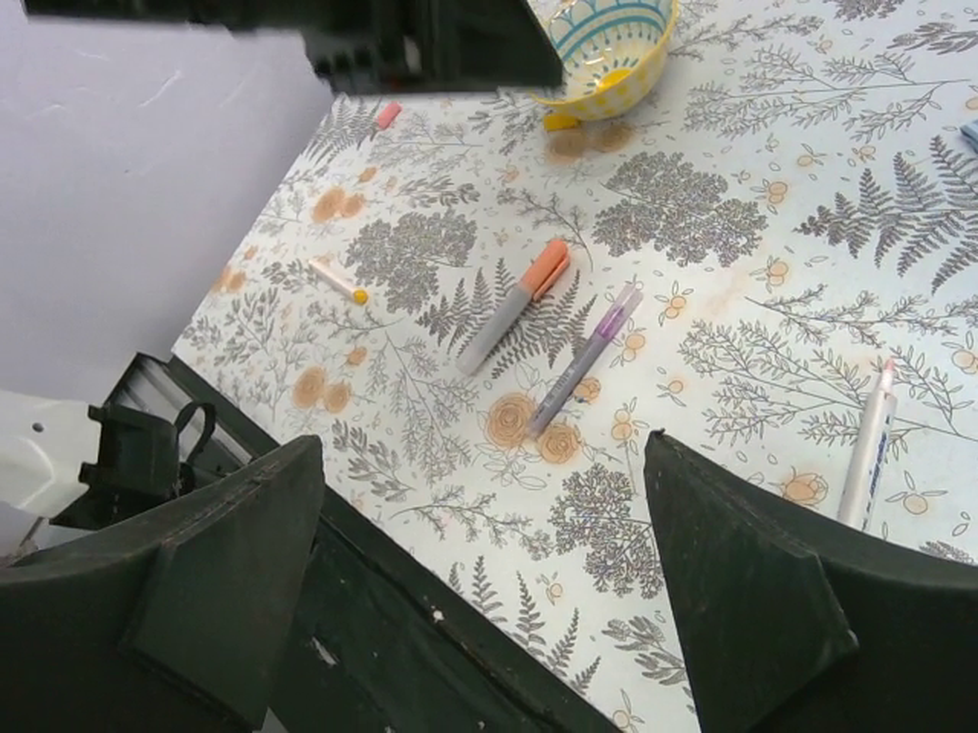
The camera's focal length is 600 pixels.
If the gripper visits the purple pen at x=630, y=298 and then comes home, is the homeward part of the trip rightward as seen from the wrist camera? no
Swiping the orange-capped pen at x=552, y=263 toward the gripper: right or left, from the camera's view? left
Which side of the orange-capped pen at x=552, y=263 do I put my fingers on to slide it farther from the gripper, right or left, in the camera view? left
